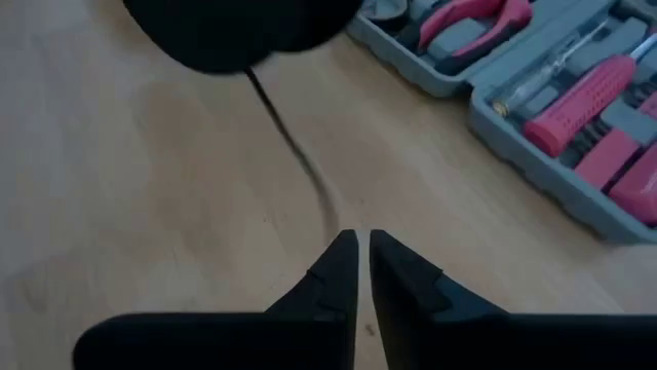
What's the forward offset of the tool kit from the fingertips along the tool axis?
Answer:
0.140 m.
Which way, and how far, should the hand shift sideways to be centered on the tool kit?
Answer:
Right 0.134 m.
